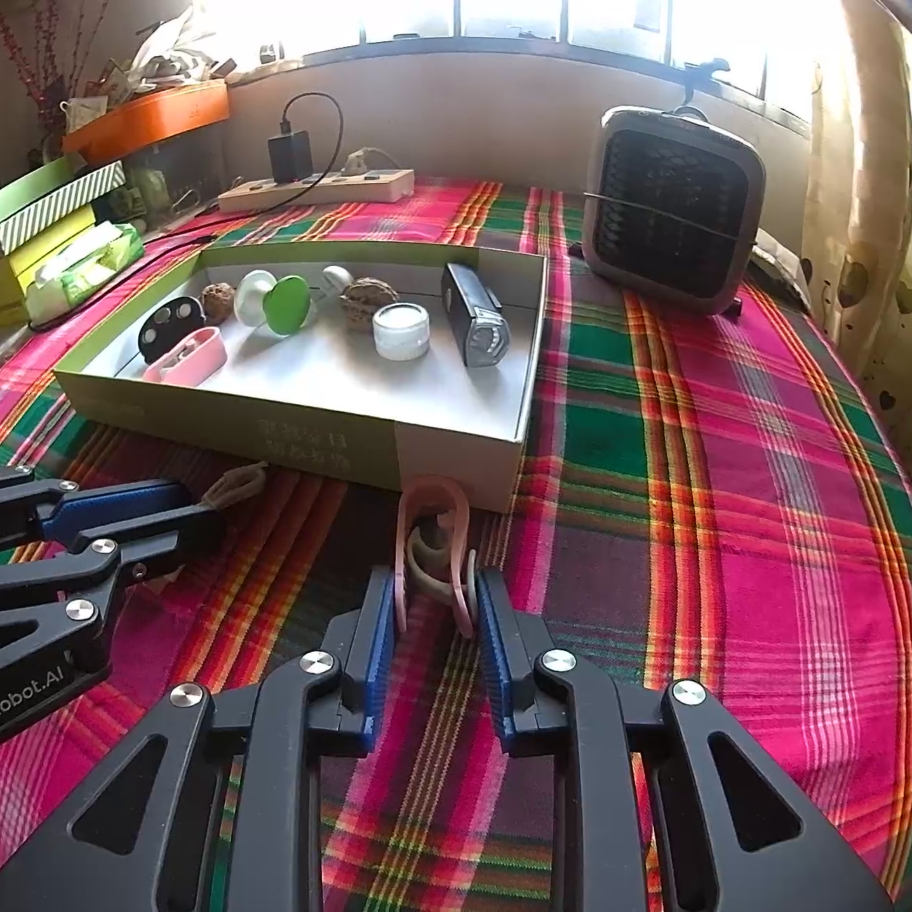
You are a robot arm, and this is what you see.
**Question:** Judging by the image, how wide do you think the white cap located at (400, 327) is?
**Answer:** 1.0 inches

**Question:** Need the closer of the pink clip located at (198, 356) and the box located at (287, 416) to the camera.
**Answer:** the box

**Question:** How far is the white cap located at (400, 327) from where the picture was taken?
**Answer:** 7.5 inches

